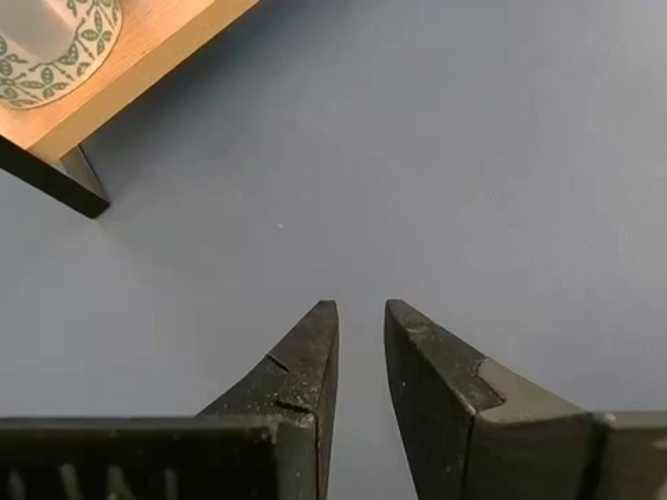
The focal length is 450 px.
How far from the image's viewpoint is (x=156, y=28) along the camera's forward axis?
6.72 inches

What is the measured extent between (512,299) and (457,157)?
0.185ft

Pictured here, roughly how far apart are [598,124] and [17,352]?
24.6cm

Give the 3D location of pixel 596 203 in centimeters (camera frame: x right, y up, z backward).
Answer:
(8.5, 1.5, -14.5)

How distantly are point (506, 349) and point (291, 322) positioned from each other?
71 mm

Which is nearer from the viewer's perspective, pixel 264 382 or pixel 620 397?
pixel 264 382

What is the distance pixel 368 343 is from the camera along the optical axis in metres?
0.15

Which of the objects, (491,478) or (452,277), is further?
(452,277)

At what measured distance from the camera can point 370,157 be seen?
17.8cm

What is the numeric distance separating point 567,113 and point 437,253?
70 mm

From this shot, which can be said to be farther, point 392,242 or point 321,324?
point 392,242

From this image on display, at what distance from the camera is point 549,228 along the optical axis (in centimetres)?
14.6

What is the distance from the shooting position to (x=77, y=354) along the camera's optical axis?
181 mm

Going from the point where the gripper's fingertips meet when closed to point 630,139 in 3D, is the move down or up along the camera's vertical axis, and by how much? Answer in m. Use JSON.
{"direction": "up", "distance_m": 0.055}

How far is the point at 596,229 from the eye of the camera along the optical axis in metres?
0.14

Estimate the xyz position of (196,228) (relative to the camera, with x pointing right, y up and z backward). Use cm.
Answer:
(-5.8, 0.9, -19.0)

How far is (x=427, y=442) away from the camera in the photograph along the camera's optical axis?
7.9 centimetres

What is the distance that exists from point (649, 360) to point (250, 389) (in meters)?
0.12

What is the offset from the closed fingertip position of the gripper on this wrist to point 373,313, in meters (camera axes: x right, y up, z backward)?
(0.004, -0.003, -0.043)

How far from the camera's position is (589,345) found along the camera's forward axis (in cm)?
13.0

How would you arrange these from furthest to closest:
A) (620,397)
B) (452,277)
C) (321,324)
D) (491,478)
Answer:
(452,277) → (620,397) → (321,324) → (491,478)

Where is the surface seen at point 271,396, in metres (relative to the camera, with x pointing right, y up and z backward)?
(-0.009, -0.020, -0.062)

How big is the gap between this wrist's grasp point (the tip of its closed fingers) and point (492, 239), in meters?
0.06

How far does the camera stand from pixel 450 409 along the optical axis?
69 mm

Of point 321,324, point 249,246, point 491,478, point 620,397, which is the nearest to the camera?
point 491,478

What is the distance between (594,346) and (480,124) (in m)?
0.09

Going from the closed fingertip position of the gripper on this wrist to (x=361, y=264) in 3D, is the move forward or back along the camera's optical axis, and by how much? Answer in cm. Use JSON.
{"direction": "forward", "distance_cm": 5.1}
